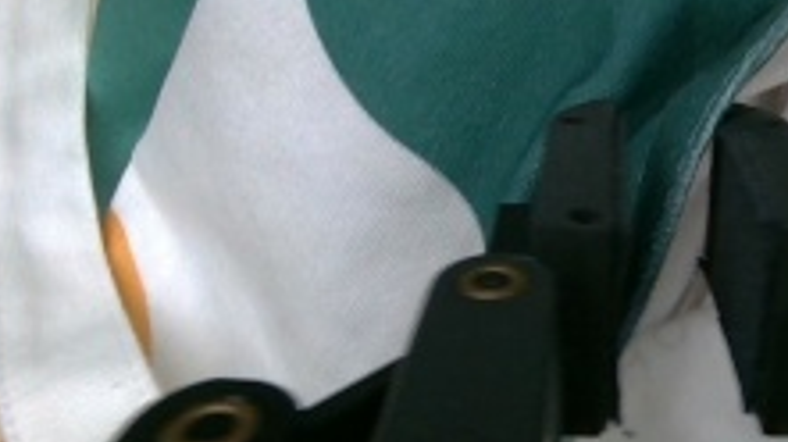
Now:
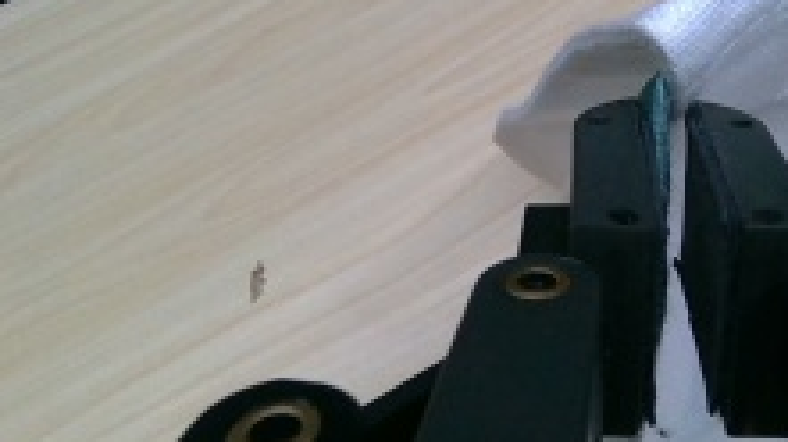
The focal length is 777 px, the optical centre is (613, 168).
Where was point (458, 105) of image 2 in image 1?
out of view
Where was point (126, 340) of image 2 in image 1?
out of view
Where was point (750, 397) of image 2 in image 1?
on the gripper
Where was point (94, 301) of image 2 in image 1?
out of view
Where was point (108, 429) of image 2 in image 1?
out of view
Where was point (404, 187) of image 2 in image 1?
out of view
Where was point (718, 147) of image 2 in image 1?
on the gripper
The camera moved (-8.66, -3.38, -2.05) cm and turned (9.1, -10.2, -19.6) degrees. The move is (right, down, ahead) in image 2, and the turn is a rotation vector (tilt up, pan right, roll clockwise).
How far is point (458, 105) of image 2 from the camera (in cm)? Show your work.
In image 1: out of view, so can't triangulate
Estimated depth ≈ 32.5 cm
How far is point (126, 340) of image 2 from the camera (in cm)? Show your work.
In image 1: out of view, so can't triangulate
Estimated depth ≈ 28.3 cm
